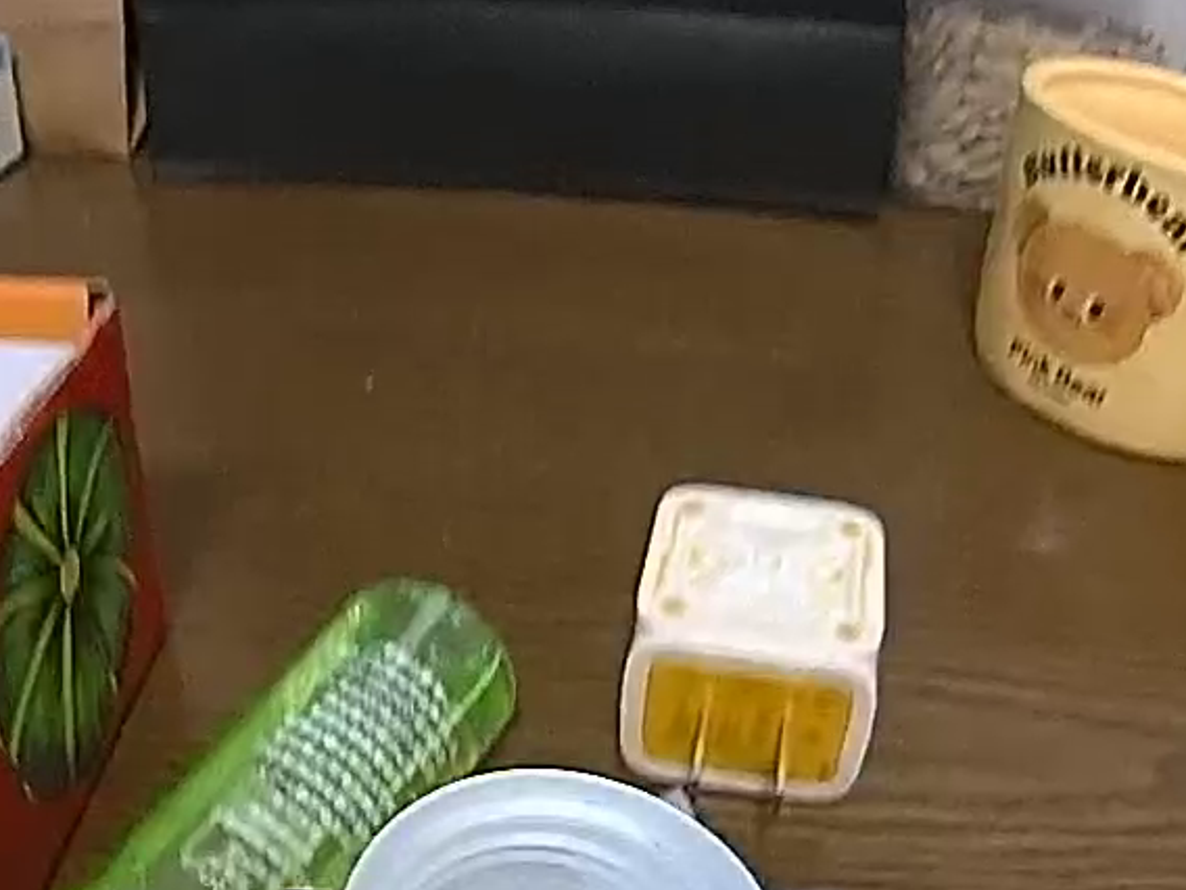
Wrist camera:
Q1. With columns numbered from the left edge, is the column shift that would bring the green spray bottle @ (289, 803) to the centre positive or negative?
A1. Positive

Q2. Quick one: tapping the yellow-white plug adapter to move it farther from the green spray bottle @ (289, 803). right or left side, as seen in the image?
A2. Left

